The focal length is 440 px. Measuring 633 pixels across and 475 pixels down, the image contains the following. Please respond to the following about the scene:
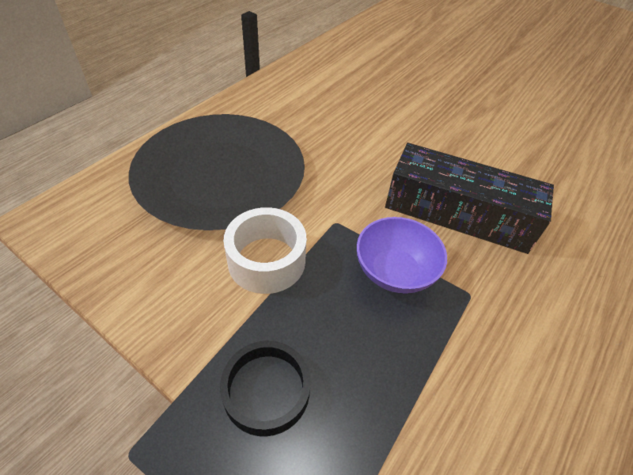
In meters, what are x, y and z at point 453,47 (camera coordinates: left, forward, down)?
(-0.303, 0.962, -0.418)

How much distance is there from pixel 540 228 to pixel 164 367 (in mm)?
483

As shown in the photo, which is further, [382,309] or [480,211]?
[480,211]

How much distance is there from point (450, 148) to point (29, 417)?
1130mm

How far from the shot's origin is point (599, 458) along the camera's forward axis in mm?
433

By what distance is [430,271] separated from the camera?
0.550m

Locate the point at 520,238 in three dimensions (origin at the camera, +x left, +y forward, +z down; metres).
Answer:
(-0.272, 0.581, 0.002)

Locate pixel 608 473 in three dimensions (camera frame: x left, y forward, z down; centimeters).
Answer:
(-28.4, 42.5, 23.0)

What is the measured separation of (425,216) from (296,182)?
19.2 cm

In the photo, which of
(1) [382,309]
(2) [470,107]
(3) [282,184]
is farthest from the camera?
(2) [470,107]

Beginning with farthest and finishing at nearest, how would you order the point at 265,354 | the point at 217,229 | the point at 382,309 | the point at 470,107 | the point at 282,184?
the point at 470,107
the point at 282,184
the point at 217,229
the point at 382,309
the point at 265,354

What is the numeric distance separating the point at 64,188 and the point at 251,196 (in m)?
0.270

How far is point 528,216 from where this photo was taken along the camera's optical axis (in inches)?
21.70

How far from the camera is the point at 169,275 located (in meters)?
0.545

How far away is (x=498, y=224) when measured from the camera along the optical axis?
22.78 inches

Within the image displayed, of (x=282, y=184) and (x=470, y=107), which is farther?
(x=470, y=107)

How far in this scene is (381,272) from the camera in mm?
558

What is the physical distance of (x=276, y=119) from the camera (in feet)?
2.499

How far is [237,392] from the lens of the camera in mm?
456

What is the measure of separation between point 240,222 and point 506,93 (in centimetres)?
62.1

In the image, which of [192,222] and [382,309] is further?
[192,222]

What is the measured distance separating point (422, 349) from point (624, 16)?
1145 millimetres

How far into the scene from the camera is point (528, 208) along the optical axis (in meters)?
0.555
